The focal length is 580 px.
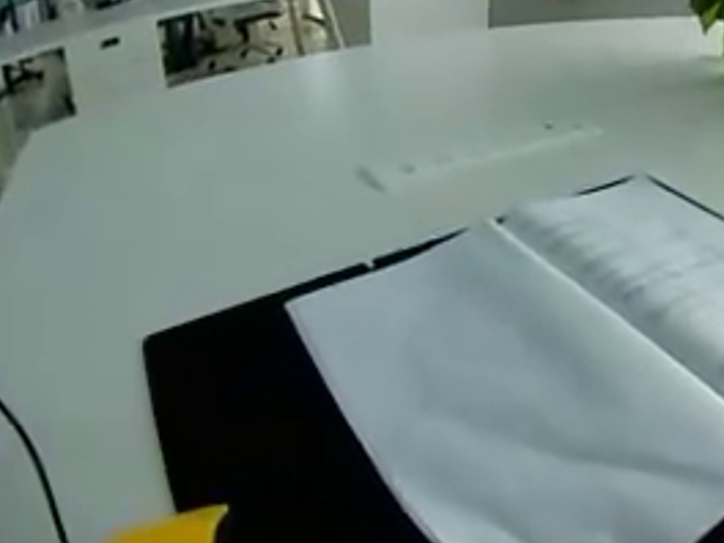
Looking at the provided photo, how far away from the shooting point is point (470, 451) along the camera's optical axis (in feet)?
0.958

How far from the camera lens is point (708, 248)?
15.88 inches

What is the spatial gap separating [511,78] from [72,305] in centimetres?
69.8

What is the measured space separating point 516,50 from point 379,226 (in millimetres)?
680

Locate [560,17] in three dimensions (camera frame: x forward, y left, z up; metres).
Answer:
(3.129, -1.154, 1.559)

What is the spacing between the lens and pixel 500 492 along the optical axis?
0.268 m

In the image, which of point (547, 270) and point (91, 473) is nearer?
point (91, 473)

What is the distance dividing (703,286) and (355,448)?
0.268 m

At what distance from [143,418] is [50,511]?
8.9 centimetres

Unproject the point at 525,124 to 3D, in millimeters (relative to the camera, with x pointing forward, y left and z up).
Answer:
(670, -196, 181)

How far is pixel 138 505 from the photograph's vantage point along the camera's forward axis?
0.287 m

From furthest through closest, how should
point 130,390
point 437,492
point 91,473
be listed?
point 130,390
point 91,473
point 437,492

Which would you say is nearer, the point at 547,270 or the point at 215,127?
the point at 547,270

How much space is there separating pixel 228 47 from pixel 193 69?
1.131ft

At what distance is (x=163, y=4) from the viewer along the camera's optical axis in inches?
92.23

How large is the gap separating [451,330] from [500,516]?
0.464ft

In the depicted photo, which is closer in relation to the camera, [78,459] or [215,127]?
[78,459]

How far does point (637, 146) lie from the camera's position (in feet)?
1.959

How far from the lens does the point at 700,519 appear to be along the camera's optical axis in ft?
0.742

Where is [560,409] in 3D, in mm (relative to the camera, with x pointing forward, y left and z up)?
(301, -108, -78)

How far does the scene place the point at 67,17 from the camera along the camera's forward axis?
2606mm

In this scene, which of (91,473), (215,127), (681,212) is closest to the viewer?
(91,473)

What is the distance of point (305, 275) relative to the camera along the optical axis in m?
0.452
